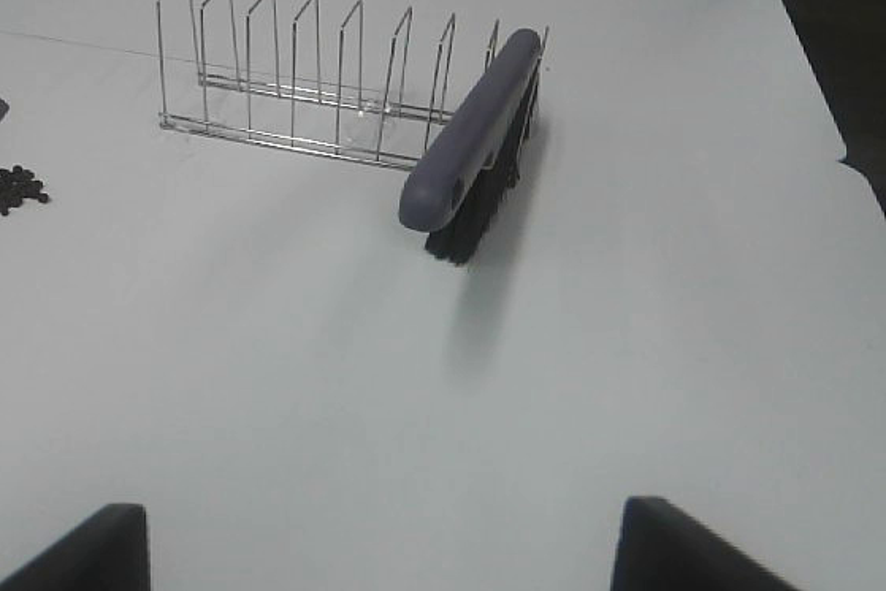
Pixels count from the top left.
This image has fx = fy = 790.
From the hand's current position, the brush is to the right.
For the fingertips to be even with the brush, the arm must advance 34.9 centimeters.
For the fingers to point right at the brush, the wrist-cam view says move up.
